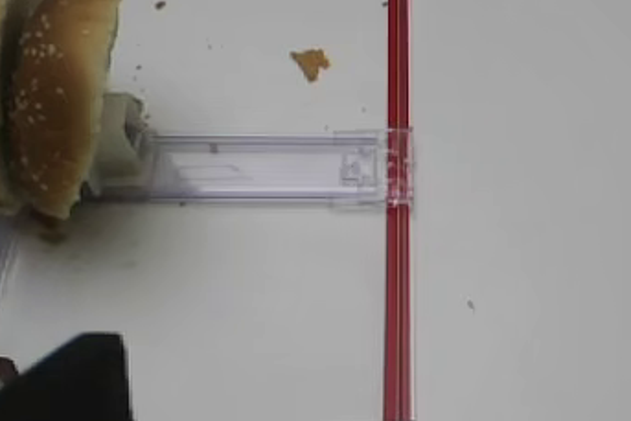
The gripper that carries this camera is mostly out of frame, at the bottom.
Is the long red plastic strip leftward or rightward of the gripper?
Left.
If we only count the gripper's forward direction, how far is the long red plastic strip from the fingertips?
19.3 centimetres.
